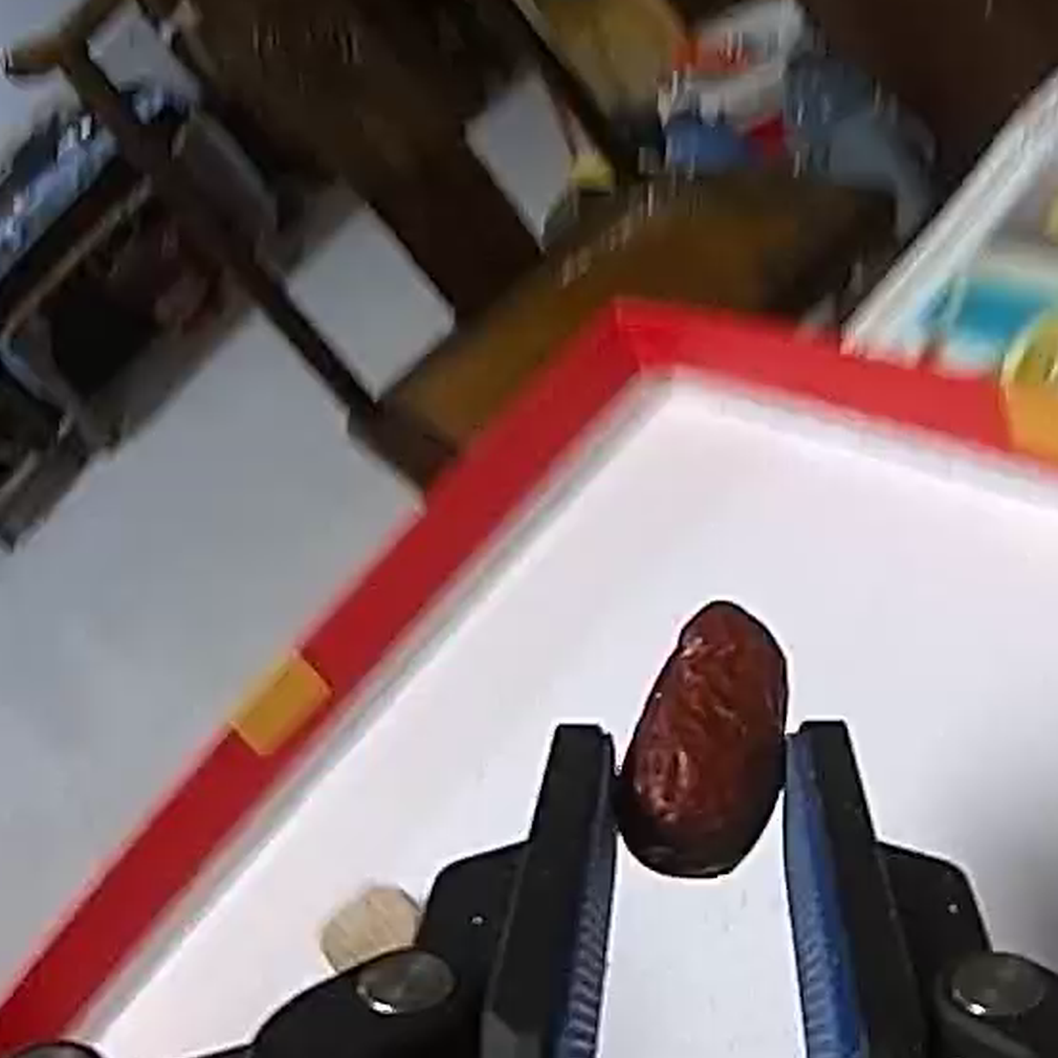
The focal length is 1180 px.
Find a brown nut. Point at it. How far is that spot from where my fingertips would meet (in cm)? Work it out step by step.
Where the fingertips would meet: at (699, 792), depth: about 12.9 cm
Brown nut: at (706, 756), depth: about 12.3 cm
Forward = object depth - fingertip depth = 12.3 - 12.9 = -0.6 cm
Right of the fingertips: about 0.1 cm
Down from the fingertips: about -0.6 cm
Distance = sqrt(forward^2 + right^2 + down^2) = sqrt((-0.6)^2 + 0.1^2 + (-0.6)^2) = 0.9 cm
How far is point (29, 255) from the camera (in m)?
3.121
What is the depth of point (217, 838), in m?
0.264
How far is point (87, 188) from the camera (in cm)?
320.3
